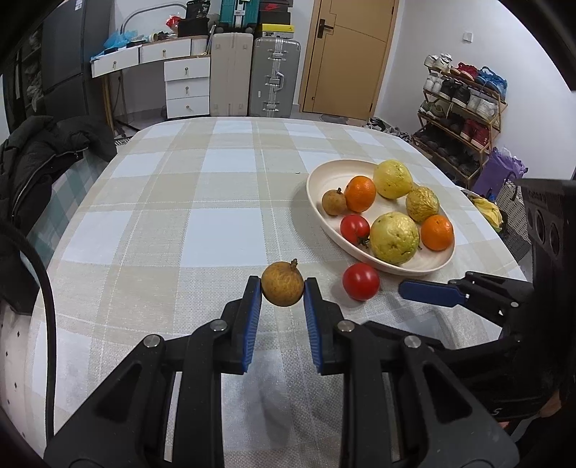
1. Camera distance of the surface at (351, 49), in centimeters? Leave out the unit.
186.5
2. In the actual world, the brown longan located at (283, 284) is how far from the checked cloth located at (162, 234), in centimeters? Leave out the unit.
17.5
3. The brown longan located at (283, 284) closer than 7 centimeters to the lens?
no
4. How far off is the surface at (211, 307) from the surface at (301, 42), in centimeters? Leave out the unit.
260.9
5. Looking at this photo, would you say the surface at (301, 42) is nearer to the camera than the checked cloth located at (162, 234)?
no
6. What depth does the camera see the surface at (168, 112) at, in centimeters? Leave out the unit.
164.3
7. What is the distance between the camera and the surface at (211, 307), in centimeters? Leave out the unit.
17.6
